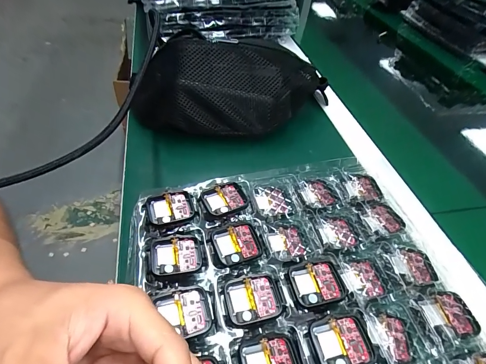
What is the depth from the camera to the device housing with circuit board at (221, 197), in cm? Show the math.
Opposite edges: (206, 208), (242, 191)
Actual span across the view: about 4.1 cm
Span in the image = sqrt((242 - 206)^2 + (208 - 191)^2) = 40 px
Focal length: about 290 px
Distance from the camera = focal length * actual span / span in the image = 290 * 4.1 / 40 = 29.7 cm
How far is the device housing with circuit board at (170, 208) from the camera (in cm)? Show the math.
Opposite edges: (147, 213), (191, 202)
Actual span across the view: about 4.4 cm
Span in the image = sqrt((191 - 147)^2 + (213 - 202)^2) = 45 px
Distance from the camera = focal length * actual span / span in the image = 290 * 4.4 / 45 = 28.4 cm
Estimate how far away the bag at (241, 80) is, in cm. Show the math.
Opposite edges: (139, 84), (324, 93)
Actual span across the view: about 24.8 cm
Span in the image = sqrt((324 - 139)^2 + (93 - 84)^2) = 185 px
Distance from the camera = focal length * actual span / span in the image = 290 * 24.8 / 185 = 38.9 cm
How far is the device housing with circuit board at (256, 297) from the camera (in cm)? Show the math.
Opposite edges: (226, 305), (278, 292)
Actual span across the view: about 4.3 cm
Span in the image = sqrt((278 - 226)^2 + (305 - 292)^2) = 54 px
Distance from the camera = focal length * actual span / span in the image = 290 * 4.3 / 54 = 23.1 cm
